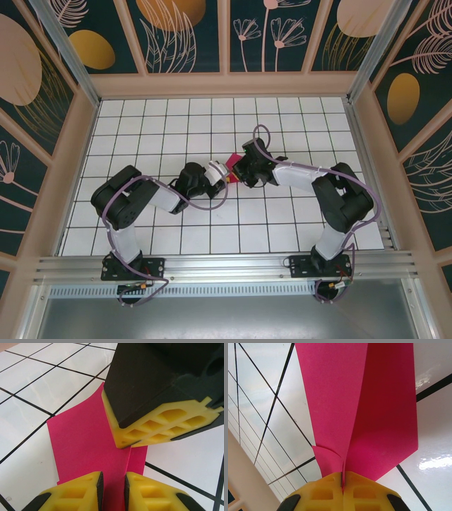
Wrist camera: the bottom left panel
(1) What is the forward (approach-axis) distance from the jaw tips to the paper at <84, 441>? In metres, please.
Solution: 0.058 m.
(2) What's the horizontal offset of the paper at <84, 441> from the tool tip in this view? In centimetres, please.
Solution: Left 3.1 cm.
